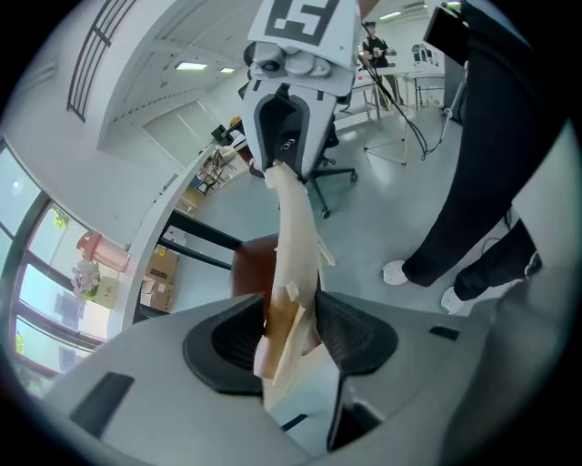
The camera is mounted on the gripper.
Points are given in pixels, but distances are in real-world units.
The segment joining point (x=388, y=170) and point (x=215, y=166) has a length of 132.5in.
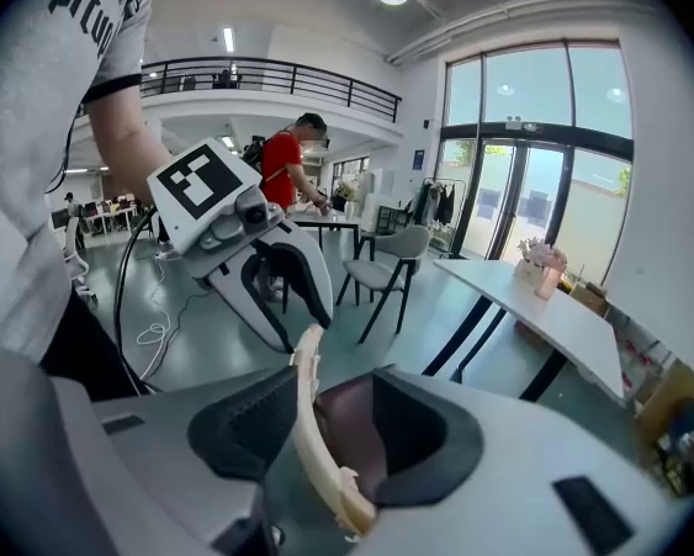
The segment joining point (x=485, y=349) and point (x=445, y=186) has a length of 127.9in.
